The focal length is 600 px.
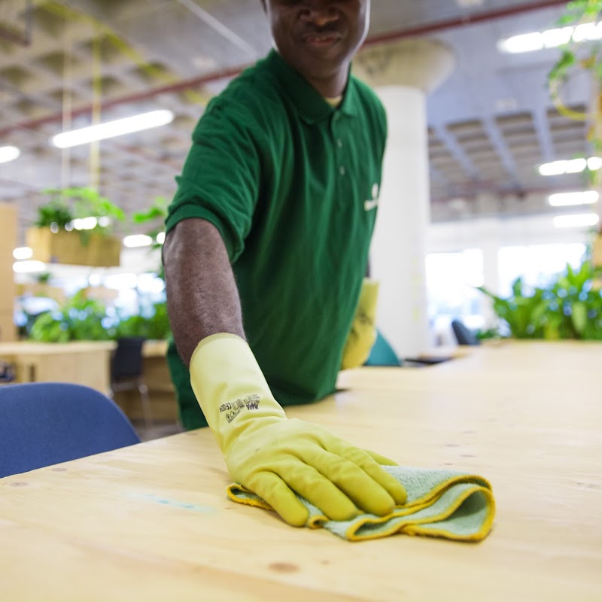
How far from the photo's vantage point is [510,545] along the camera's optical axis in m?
0.46

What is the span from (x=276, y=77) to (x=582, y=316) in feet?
9.80

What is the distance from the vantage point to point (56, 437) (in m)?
1.01

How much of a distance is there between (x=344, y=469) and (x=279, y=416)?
0.59ft

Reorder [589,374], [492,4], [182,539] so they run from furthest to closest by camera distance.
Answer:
[492,4]
[589,374]
[182,539]

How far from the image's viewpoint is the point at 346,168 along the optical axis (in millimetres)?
1263

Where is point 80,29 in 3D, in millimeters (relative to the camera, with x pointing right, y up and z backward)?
(-2131, 2618, -5770)

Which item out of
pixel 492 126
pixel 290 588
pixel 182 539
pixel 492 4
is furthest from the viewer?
pixel 492 126

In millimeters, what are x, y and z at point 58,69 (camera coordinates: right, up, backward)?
(-2654, 2531, -6539)

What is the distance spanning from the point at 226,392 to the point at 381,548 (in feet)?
1.03

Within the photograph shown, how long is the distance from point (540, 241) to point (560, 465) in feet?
47.0

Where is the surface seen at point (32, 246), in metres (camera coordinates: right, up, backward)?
(-2.16, 0.44, -4.82)

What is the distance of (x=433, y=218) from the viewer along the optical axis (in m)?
14.8

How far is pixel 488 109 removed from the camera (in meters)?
7.92

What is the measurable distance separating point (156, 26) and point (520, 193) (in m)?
10.0

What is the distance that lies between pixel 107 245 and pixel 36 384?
4176 mm

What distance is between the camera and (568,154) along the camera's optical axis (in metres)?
10.5

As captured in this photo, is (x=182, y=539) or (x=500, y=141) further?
(x=500, y=141)

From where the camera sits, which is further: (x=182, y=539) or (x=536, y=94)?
(x=536, y=94)

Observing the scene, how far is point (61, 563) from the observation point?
0.43 meters

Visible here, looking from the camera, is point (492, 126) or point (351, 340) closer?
point (351, 340)

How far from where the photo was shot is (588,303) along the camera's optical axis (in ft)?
11.9

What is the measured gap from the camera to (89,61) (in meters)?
6.41
